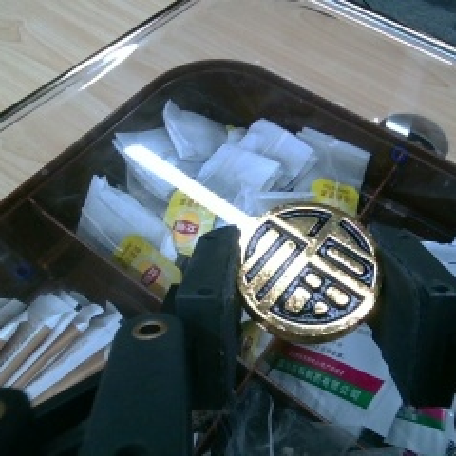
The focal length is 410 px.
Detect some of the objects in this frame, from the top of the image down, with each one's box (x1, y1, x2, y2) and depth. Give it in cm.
1. white tea bag: [163, 101, 228, 162]; 22.3 cm
2. white tea bag: [238, 120, 317, 190]; 21.9 cm
3. white tea bag: [114, 127, 203, 201]; 21.6 cm
4. white tea bag: [294, 127, 370, 192]; 21.6 cm
5. white tea bag: [226, 127, 247, 144]; 23.5 cm
6. white tea bag: [198, 144, 281, 203]; 20.3 cm
7. white tea bag: [76, 177, 177, 260]; 19.3 cm
8. white tea bag: [234, 190, 314, 217]; 18.6 cm

